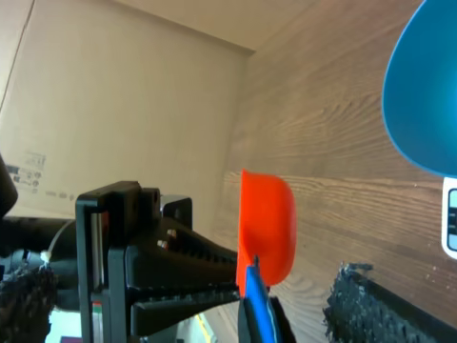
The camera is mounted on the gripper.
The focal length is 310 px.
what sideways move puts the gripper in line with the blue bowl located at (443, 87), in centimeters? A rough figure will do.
22 centimeters to the right

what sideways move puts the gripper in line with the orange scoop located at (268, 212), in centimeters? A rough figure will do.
3 centimeters to the right

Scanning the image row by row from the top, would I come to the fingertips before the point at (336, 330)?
yes

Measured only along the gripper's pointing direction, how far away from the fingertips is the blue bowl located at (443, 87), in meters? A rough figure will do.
0.21 meters

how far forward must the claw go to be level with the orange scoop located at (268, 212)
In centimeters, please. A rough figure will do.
6 centimeters

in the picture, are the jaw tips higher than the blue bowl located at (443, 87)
no

